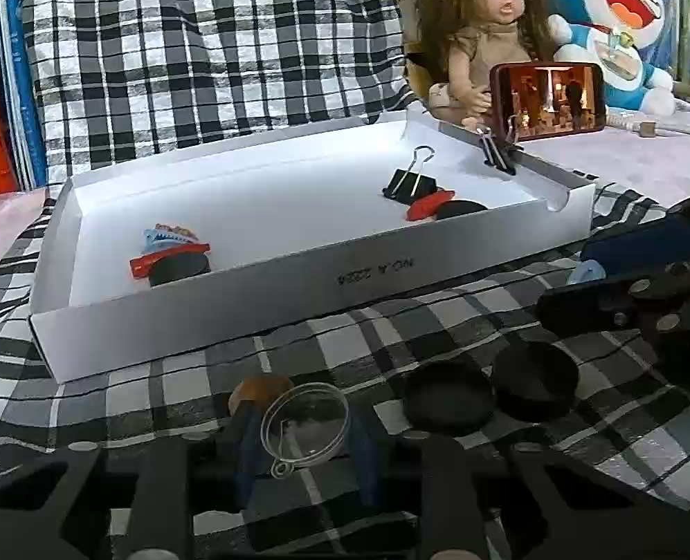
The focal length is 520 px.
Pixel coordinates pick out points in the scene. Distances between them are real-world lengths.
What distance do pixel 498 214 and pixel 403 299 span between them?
65mm

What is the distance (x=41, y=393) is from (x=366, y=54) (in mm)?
480

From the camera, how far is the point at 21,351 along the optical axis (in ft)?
0.688

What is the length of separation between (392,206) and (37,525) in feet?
0.984

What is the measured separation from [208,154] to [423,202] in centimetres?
18.8

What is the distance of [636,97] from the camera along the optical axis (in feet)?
1.896

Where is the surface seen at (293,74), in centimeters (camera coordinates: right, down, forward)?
(-5.0, -21.2, 50.1)

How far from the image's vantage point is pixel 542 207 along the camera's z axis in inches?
10.19

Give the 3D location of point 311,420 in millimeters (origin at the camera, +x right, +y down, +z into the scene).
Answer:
(-11, 46, 165)

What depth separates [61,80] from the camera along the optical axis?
40.2cm

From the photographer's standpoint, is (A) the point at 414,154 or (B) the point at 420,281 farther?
(A) the point at 414,154

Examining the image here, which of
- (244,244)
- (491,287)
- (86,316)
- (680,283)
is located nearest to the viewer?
(680,283)

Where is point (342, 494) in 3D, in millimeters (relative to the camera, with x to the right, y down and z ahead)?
(0, 67, 151)

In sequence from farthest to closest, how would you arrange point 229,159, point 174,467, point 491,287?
1. point 229,159
2. point 491,287
3. point 174,467

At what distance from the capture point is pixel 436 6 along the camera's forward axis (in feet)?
1.699

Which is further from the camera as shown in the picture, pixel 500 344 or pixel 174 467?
pixel 500 344

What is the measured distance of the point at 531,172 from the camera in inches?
12.88

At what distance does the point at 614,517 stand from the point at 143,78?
498 mm

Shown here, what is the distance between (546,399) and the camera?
0.546 feet

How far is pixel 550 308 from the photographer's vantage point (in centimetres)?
17.5

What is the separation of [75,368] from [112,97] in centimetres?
33.7

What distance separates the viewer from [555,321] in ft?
0.575

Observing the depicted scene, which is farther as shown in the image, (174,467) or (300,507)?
(300,507)
